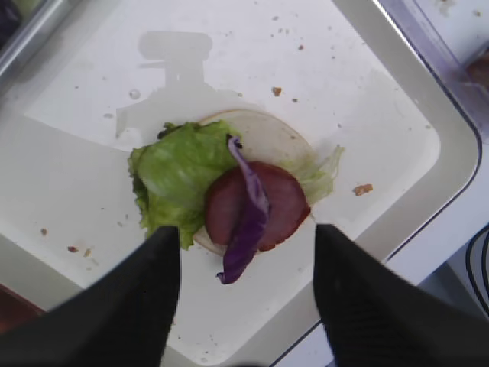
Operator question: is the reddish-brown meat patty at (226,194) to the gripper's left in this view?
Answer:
yes
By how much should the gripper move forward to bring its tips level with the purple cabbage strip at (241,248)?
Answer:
0.074 metres
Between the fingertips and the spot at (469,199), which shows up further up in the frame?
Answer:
the spot at (469,199)
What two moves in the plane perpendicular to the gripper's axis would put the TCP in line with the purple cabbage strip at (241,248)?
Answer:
0.002 metres left, then 0.049 metres down
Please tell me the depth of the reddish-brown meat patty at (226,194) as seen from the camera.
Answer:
0.196 metres
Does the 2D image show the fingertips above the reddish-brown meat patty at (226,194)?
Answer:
no
